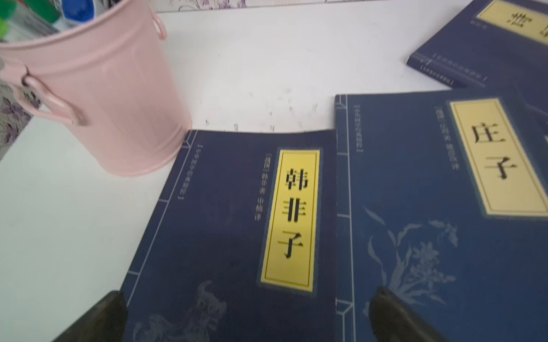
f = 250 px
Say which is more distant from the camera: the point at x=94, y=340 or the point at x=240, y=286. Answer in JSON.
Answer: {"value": "point at x=240, y=286"}
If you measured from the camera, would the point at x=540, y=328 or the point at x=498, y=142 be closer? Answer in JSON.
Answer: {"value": "point at x=540, y=328"}
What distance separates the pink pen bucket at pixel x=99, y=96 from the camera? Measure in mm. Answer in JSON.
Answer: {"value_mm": 144}
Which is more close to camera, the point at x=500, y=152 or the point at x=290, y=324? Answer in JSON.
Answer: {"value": "point at x=290, y=324"}
